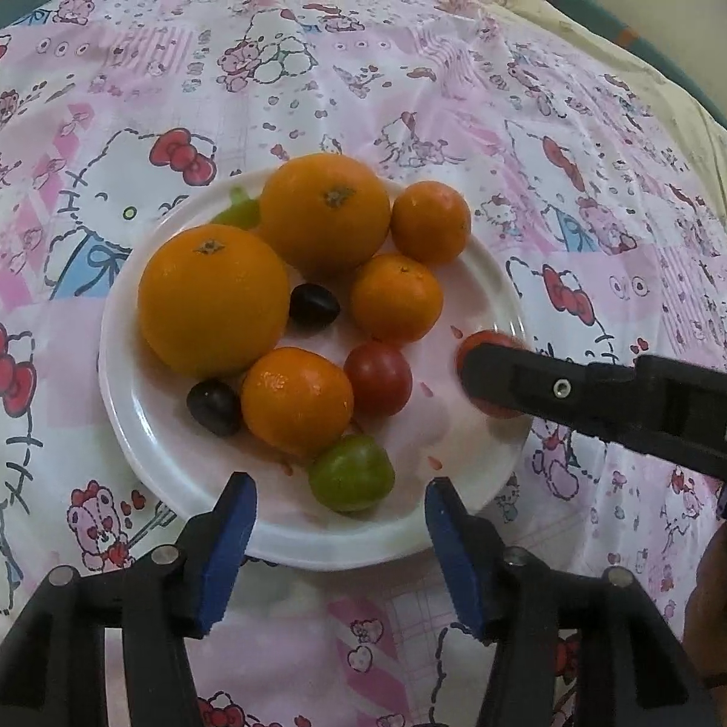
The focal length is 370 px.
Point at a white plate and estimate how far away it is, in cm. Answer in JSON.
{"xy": [495, 285], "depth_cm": 18.1}
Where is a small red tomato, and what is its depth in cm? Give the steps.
Position in the image: (377, 377)
Edges: (370, 342), (390, 416)
Apparent size = √((390 - 370)² + (416 - 342)²) = 77 px
True size ≈ 3.2 cm
Distance = focal length · true size / apparent size = 370 · 3.2 / 77 = 15.4 cm
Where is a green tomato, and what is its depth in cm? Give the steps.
Position in the image: (351, 473)
Edges: (319, 503), (384, 449)
Apparent size = √((384 - 319)² + (503 - 449)²) = 85 px
True size ≈ 3.2 cm
Distance = focal length · true size / apparent size = 370 · 3.2 / 85 = 13.9 cm
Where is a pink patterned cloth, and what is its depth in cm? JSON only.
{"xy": [398, 91], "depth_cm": 23.2}
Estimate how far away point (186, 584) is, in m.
0.069
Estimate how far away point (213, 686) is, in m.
0.115
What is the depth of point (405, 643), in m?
0.139
